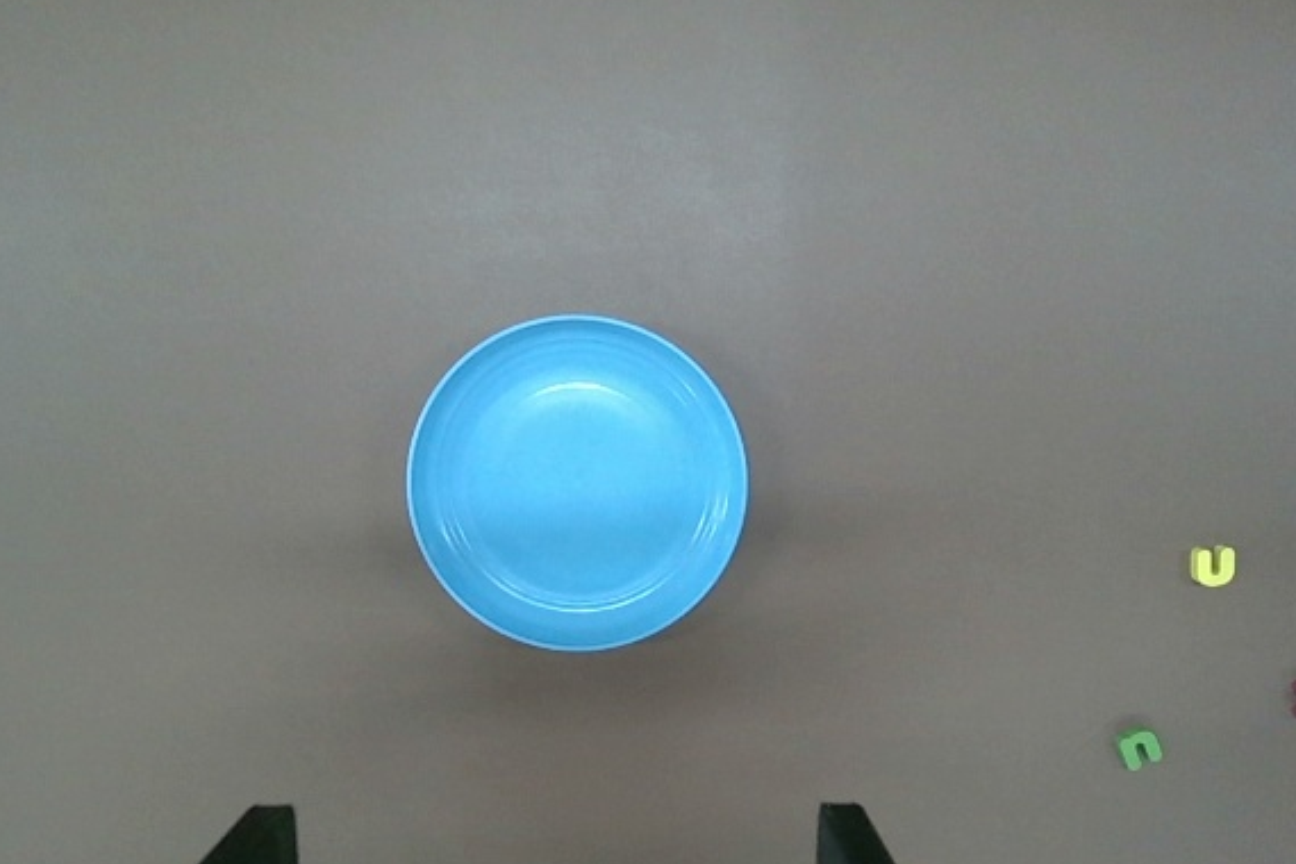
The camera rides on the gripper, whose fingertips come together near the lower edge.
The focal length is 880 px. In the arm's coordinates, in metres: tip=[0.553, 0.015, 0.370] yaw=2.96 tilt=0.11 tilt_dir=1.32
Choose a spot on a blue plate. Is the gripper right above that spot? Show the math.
Blue plate: pixel (576, 462)
Where the gripper would land: (603, 474)
Gap right in the image ≈ -0.016 m
Gap up in the image ≈ 0.008 m
Image right, in the arm's axes = (cos(yaw), sin(yaw)) = (cos(2.96), sin(2.96)) = (-0.984, 0.181)
Image up, in the arm's axes = (-sin(yaw), cos(yaw)) = (-0.181, -0.984)
Move = gap right × image right + gap up × image up = -0.016 × (-0.984, 0.181) + 0.008 × (-0.181, -0.984) = (0.014, -0.011) m
Goal = tip + move = (0.553, 0.015) + (0.014, -0.011) = (0.567, 0.004) m
Length of the move = √(0.014² + (-0.011)²) = 0.018 m
Lined up (within 0.02 m)? 0.018 < 0.02, so yes
